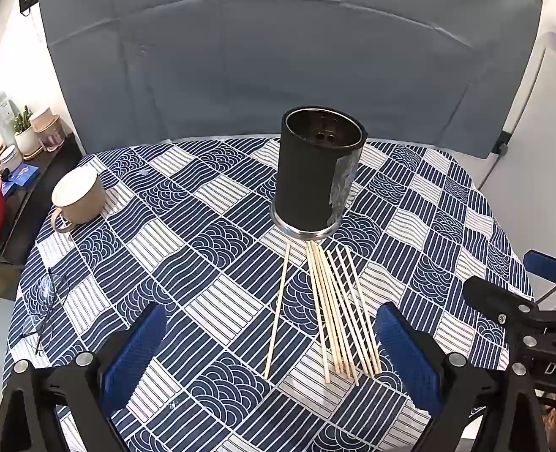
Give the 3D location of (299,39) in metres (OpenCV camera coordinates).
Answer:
(0.043, -0.343, 0.388)

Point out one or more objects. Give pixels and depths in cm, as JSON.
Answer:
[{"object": "worktop", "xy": [194, 261], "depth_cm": 35.0}, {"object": "beige mug", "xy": [78, 199], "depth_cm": 32.3}, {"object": "wooden chopsticks", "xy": [334, 316], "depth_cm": 31.2}, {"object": "upright black holder", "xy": [319, 172], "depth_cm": 29.5}]

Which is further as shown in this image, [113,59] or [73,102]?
[73,102]

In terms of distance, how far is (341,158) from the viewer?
280 mm

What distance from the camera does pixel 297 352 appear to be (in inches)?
11.10

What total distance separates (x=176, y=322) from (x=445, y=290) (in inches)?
15.75

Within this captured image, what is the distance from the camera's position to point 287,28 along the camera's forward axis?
36.8 cm

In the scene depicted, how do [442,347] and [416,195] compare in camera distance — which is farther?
[416,195]

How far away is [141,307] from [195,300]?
7.6 centimetres

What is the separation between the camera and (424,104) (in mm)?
506

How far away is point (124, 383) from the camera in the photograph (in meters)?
0.064

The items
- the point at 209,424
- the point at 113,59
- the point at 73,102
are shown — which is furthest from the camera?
the point at 73,102

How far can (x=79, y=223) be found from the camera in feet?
1.178

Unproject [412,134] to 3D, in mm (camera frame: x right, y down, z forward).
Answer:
(348, -237, 580)

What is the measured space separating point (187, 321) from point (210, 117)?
40.8cm

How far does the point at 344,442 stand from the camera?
21.1 cm

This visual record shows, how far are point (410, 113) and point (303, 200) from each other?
1.384ft

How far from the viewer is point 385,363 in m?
0.276
